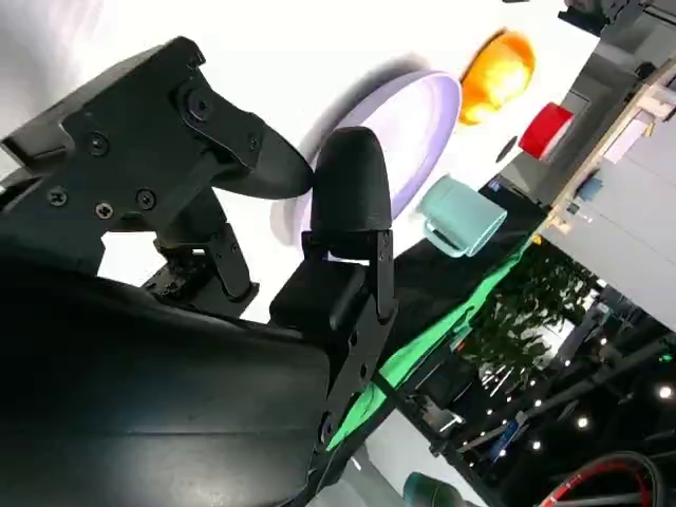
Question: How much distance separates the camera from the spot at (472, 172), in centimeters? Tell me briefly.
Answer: The camera sees the spot at (472, 172) at a depth of 68.2 cm.

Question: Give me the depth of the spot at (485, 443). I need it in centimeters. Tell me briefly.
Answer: Along the camera's viewing axis, the spot at (485, 443) is 533.0 cm out.

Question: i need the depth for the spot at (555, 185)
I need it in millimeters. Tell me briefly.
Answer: Relative to the camera, the spot at (555, 185) sits at a depth of 2112 mm.

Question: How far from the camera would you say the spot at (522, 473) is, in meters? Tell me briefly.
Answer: The depth of the spot at (522, 473) is 5.085 m.

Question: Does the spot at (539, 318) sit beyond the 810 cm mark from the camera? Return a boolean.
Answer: false

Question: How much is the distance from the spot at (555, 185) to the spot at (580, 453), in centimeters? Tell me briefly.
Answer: Between the spot at (555, 185) and the spot at (580, 453), the distance is 409.0 cm.

